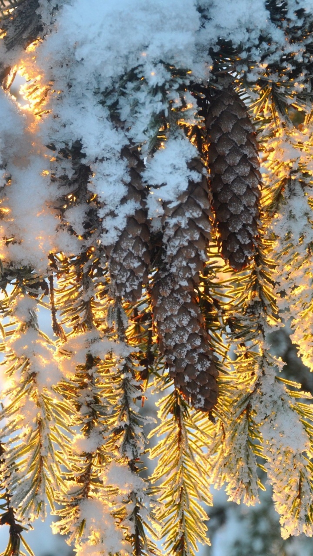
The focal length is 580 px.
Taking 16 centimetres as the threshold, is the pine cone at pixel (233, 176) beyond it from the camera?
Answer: yes
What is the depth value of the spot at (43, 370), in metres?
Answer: about 0.375 metres
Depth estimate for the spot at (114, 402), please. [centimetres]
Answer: about 39.3 centimetres
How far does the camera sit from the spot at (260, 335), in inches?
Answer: about 16.3 inches
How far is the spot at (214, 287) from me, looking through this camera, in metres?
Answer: about 0.434 metres
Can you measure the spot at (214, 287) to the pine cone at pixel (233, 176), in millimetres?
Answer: about 96 millimetres
